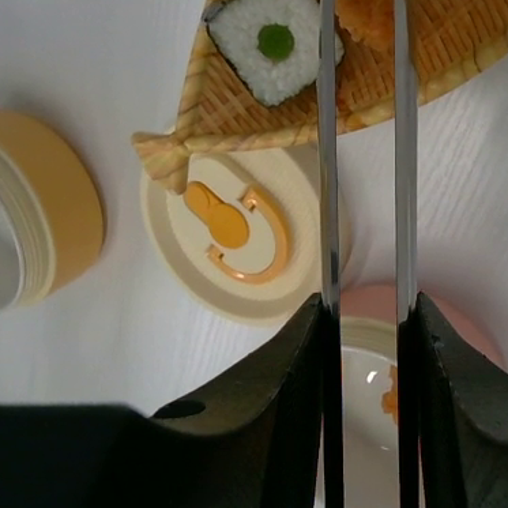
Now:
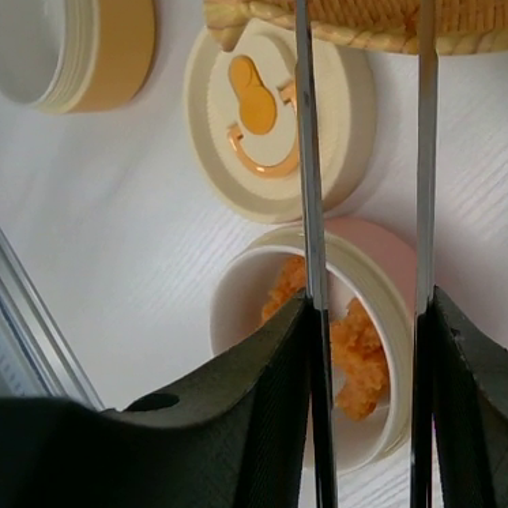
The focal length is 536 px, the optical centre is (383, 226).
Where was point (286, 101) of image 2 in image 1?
[251, 208]
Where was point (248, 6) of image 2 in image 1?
[183, 145]
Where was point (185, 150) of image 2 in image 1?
[171, 282]
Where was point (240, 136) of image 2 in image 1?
[220, 255]
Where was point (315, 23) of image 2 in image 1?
[253, 137]
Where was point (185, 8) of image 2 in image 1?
[116, 155]
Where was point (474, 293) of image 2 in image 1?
[498, 310]
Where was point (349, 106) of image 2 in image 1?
[313, 192]
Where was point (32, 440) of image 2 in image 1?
on the gripper
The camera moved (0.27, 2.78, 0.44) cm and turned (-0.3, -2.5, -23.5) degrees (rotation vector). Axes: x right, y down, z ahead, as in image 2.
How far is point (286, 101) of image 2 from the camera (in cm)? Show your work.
In image 1: (251, 208)
Lens distortion: small
With the camera's turn undone = (251, 208) rotated by (0.3, 2.5, 23.5) degrees = (293, 159)
Shift in y = 159 - 101 = 58 px
Pixels from centre = 159 - 226 = -67 px
Depth = (focal length * move down - pixels from centre * move ahead) / shift = (536 * 2.78 - (-67) * 0.44) / 58 = (1490.08 - (-29.48)) / 58 = 1519.56 / 58 = 26.2 cm
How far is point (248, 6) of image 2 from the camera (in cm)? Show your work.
In image 1: (183, 145)
Lens distortion: small
With the camera's turn undone = (183, 145) rotated by (0.3, 2.5, 23.5) degrees = (257, 76)
Shift in y = 76 - 6 = 70 px
Pixels from centre = 76 - 226 = -150 px
Depth = (focal length * move down - pixels from centre * move ahead) / shift = (536 * 2.78 - (-150) * 0.44) / 70 = (1490.08 - (-66)) / 70 = 1556.08 / 70 = 22.2 cm
